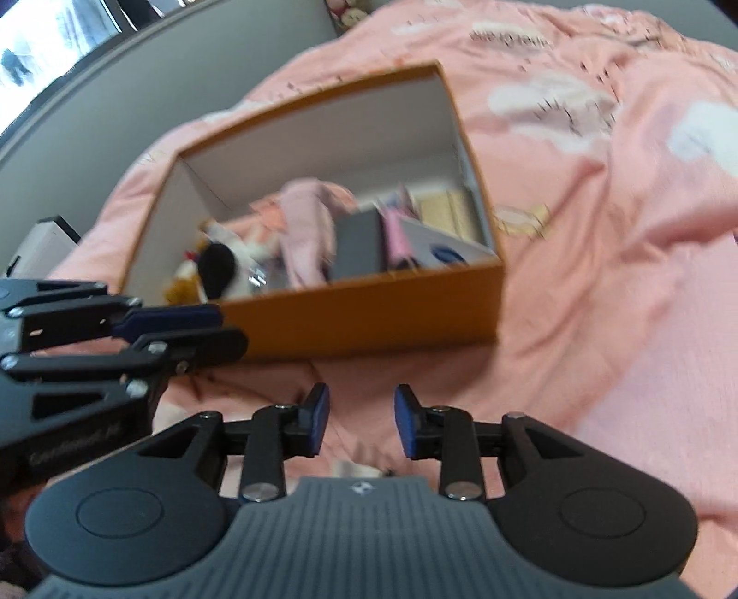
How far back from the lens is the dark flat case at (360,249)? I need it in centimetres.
22.6 cm.
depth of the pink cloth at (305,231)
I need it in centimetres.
24.0 cm.
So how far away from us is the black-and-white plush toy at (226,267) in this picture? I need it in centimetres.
25.3 cm.
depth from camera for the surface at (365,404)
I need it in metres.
0.252 m.
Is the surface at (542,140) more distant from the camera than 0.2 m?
Yes.
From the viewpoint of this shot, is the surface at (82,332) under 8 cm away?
No.
